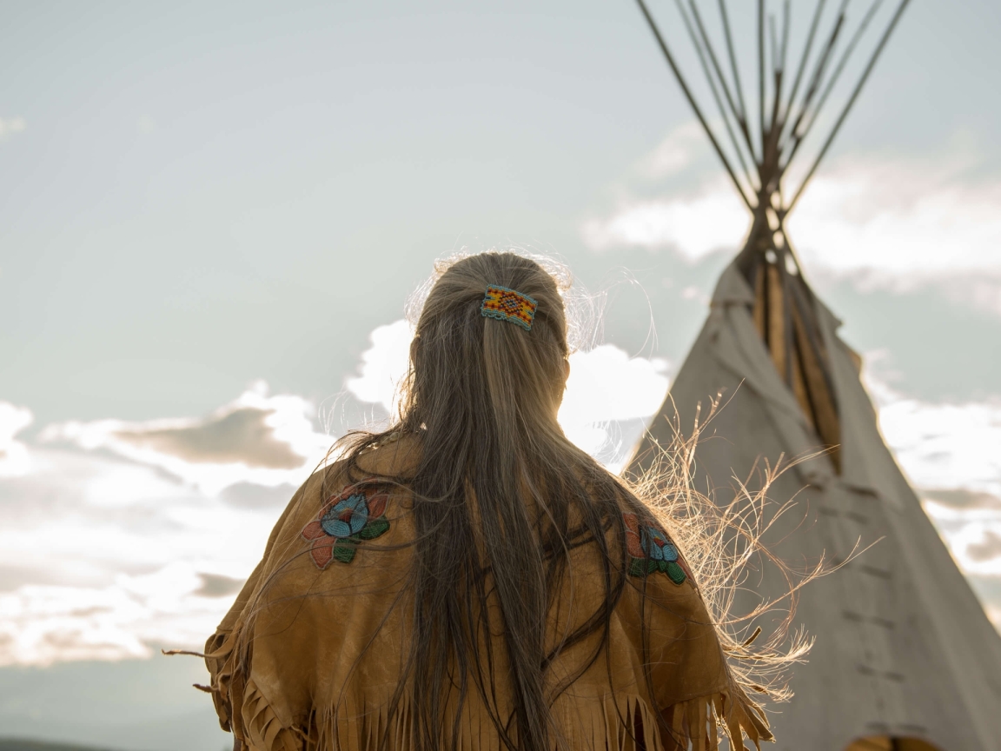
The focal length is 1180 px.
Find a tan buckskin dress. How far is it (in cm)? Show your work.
Position in the image: (361, 619)
Edge pixels: (229, 611), (762, 711)
Size in the image = sqrt((762 - 229)^2 + (711 - 611)^2) = 542 px
True size ≈ 60.4 cm
Distance = focal length * true size / size in the image = 1180 * 60.4 / 542 = 131.5 cm
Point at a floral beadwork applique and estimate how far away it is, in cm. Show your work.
Position in the image: (347, 524)
Edge pixels: (311, 557), (381, 490)
Size in the image = sqrt((381 - 311)^2 + (557 - 490)^2) = 97 px
True size ≈ 10.9 cm
Distance = focal length * true size / size in the image = 1180 * 10.9 / 97 = 132.6 cm
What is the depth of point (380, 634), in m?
1.275
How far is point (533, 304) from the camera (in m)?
1.457
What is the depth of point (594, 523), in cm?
132.1
